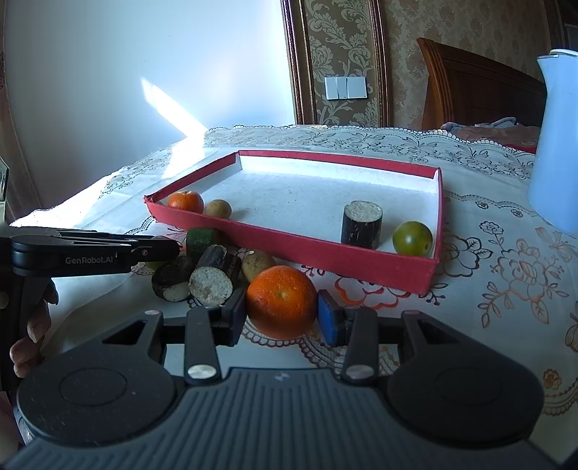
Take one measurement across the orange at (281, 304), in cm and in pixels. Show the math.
Actual size ≈ 4.0 cm
Opposite edges: (281, 265), (281, 340)
Apparent size = 340 - 265 = 75 px
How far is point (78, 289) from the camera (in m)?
0.22
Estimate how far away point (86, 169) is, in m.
0.89
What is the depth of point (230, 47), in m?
0.81
